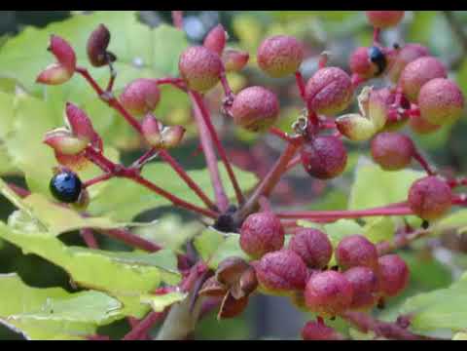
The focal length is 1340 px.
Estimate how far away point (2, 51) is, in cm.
18.4
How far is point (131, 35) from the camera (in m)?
0.191
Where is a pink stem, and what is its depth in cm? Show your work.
Position in the image: (345, 213)
Edges: (277, 215), (411, 211)
Apparent size = sqrt((411 - 277)^2 + (215 - 211)^2) = 134 px
Physical size ≈ 1.6 cm
Distance = focal length * physical size / apparent size = 1340 * 1.6 / 134 = 16.0 cm
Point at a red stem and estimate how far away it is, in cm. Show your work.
Position in the image: (138, 129)
Edges: (84, 68), (212, 207)
Apparent size = sqrt((212 - 84)^2 + (207 - 68)^2) = 189 px
Physical size ≈ 2.2 cm
Distance = focal length * physical size / apparent size = 1340 * 2.2 / 189 = 15.6 cm
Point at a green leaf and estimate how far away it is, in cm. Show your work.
Position in the image: (164, 177)
Edges: (90, 203), (252, 174)
Apparent size = sqrt((252 - 90)^2 + (203 - 174)^2) = 165 px
Physical size ≈ 2.1 cm
Distance = focal length * physical size / apparent size = 1340 * 2.1 / 165 = 17.1 cm
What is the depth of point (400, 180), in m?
0.194
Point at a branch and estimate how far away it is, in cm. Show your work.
Position in the image: (209, 155)
Edges: (191, 92), (225, 211)
Apparent size = sqrt((225 - 191)^2 + (211 - 92)^2) = 124 px
Physical size ≈ 1.5 cm
Distance = focal length * physical size / apparent size = 1340 * 1.5 / 124 = 16.2 cm
